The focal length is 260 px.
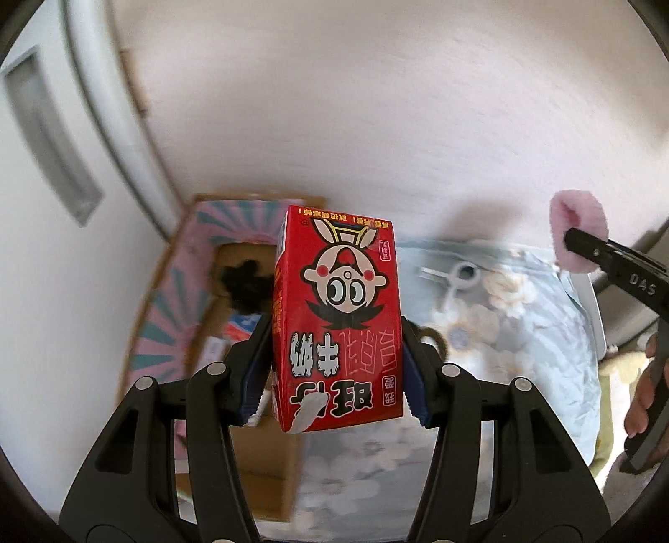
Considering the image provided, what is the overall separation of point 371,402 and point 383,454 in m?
0.195

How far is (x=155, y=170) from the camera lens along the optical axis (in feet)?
0.792

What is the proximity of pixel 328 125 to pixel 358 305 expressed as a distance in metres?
0.217

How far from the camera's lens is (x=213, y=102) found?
19.7 cm

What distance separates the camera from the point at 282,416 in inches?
3.20

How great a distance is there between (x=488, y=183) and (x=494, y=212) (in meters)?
0.068

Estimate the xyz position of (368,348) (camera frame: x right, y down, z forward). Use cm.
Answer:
(1.4, 3.1, 9.7)

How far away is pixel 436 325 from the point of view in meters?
0.299

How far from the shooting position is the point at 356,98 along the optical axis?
21.5 cm

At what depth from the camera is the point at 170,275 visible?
25.5cm

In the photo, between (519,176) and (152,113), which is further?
(519,176)

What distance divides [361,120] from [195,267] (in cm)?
26.7

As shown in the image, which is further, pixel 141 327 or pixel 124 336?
pixel 124 336

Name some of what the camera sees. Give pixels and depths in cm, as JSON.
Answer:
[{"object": "small packet", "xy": [240, 330], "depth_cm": 28.1}, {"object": "open pink cardboard box", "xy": [167, 301], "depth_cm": 24.7}, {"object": "red milk carton", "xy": [337, 317], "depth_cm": 9.7}]

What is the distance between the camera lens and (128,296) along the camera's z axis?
0.270m

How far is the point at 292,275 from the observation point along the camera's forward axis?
0.318 ft

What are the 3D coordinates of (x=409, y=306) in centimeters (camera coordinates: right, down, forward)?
(9.7, 4.6, 31.3)
